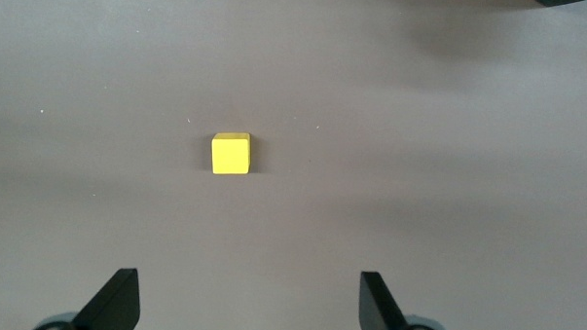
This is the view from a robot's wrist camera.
### How far forward along the approach axis does the yellow block sit relative to the gripper's fingertips? Tell me briefly.
About 0.356 m along the axis.

### how far sideways is the yellow block from the tool tip
Tell me briefly.
0.050 m left or so.

### Operator here: in the gripper camera, should I jog up or down to aim at the yellow block? Answer in a sentence.
The answer is up.

